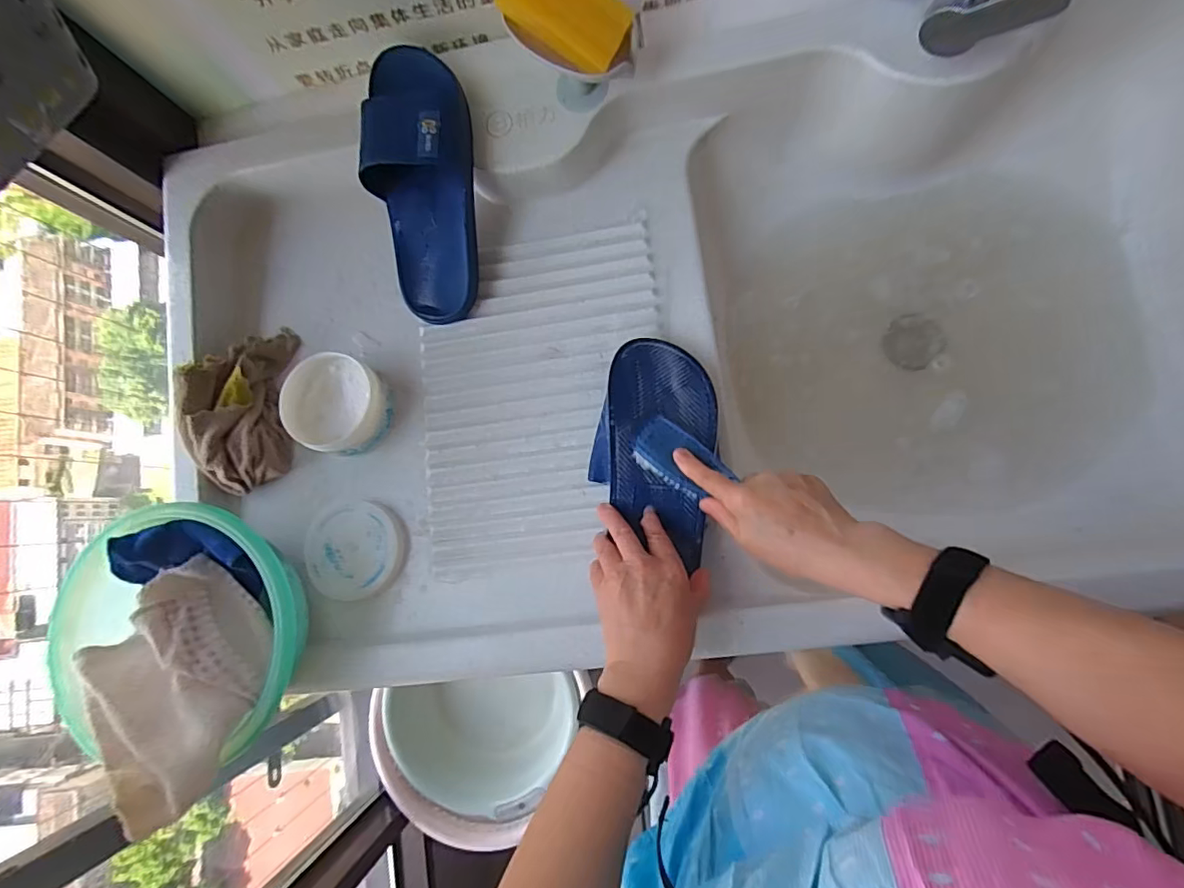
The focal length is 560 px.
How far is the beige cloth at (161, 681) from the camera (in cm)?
45.3
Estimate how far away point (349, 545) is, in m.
0.534
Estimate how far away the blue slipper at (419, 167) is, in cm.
55.9
